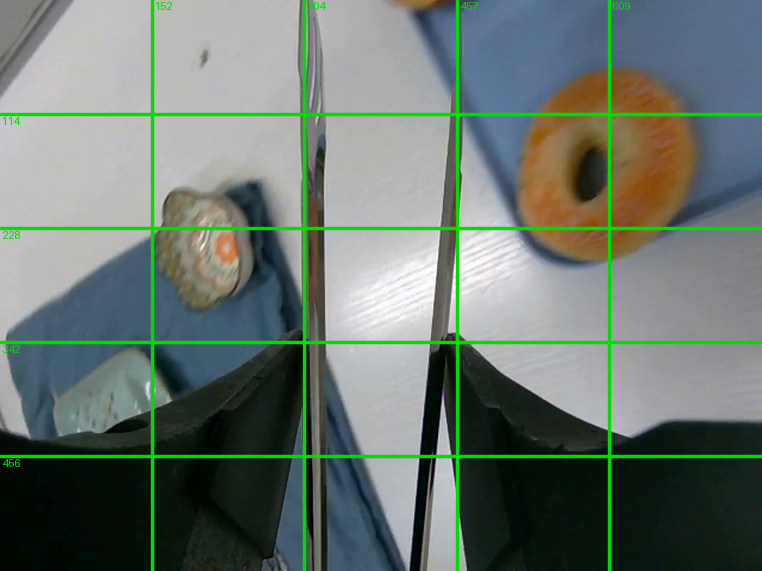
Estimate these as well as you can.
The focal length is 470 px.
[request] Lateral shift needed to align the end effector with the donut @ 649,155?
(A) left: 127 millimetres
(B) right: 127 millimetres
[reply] (B) right: 127 millimetres
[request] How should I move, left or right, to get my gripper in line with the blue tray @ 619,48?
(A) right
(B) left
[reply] (A) right
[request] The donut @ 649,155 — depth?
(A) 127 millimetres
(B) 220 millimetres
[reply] (B) 220 millimetres
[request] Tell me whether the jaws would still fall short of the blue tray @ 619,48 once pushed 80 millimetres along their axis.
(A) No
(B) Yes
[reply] (B) Yes
